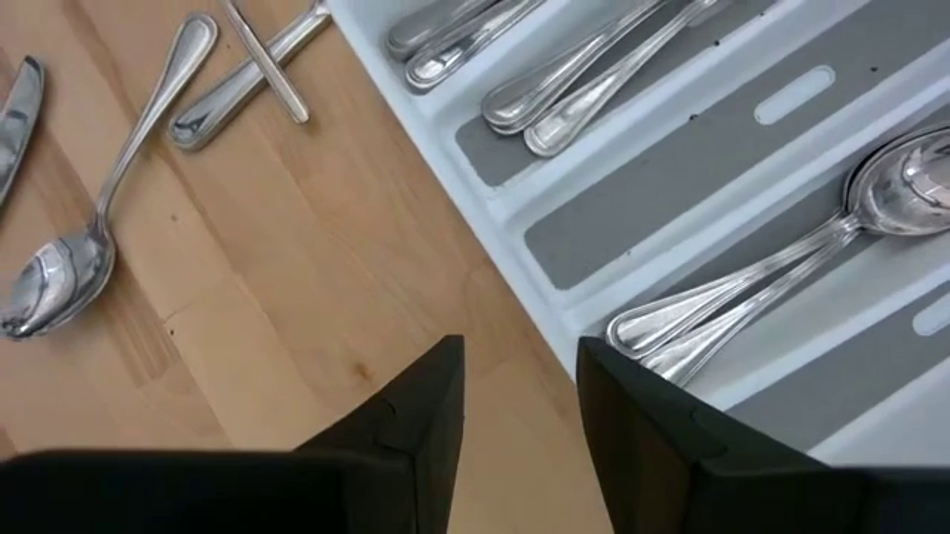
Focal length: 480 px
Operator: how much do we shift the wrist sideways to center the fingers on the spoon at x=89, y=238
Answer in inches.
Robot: Left 7.9in.
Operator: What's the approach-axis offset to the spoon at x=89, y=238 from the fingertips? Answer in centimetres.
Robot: 12.7cm.
